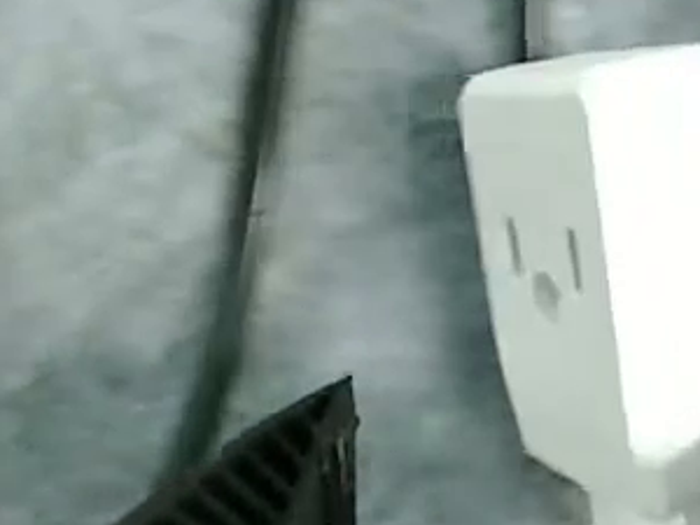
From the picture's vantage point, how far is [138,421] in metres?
0.150

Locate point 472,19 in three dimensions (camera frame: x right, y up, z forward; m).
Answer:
(0.016, 0.031, 0.133)

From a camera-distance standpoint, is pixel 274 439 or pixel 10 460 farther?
pixel 10 460

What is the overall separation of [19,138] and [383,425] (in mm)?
64

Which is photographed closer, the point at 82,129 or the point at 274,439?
the point at 274,439

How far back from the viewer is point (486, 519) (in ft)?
0.462

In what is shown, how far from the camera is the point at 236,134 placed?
0.464ft

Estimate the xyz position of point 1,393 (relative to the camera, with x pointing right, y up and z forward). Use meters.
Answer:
(-0.050, -0.019, 0.154)

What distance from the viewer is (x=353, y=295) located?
0.463 ft

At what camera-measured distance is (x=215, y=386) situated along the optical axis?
0.146 metres

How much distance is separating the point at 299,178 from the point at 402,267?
1.8 cm

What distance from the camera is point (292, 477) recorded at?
0.383 ft

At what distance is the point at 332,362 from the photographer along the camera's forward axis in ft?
0.469

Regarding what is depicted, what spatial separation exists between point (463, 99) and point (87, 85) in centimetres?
5.3

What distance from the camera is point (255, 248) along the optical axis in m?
0.143

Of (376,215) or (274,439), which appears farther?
(376,215)

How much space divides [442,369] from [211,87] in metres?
0.049
